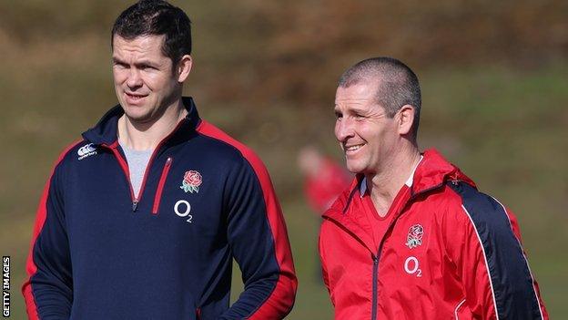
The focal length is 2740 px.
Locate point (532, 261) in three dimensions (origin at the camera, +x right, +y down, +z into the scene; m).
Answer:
(4.28, 1.74, 47.37)

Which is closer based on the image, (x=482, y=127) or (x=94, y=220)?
(x=94, y=220)

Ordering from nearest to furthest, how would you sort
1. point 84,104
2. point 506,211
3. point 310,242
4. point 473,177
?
point 506,211, point 310,242, point 473,177, point 84,104

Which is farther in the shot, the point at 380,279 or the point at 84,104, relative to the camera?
the point at 84,104

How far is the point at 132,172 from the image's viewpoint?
11.7 meters

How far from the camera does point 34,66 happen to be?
7912 cm

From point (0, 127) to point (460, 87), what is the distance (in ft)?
43.6

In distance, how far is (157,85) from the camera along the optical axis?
11.4m

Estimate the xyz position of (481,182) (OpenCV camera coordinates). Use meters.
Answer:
(4.40, 0.51, 61.31)

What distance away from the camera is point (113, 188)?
11.6 metres

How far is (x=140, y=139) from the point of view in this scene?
1177cm

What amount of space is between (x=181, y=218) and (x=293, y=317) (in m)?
18.7

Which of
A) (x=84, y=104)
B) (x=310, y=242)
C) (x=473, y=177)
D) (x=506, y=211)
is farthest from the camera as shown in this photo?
(x=84, y=104)

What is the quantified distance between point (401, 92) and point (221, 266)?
1.06m

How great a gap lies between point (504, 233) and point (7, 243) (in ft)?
142

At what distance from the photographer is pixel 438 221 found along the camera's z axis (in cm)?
1117

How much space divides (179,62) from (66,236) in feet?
2.99

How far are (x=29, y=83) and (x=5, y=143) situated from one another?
24.9ft

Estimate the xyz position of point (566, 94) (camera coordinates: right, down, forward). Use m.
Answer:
(7.65, -1.77, 74.25)

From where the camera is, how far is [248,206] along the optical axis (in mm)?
11539

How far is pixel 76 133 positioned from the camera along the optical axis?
70.4m

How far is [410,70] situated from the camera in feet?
38.7
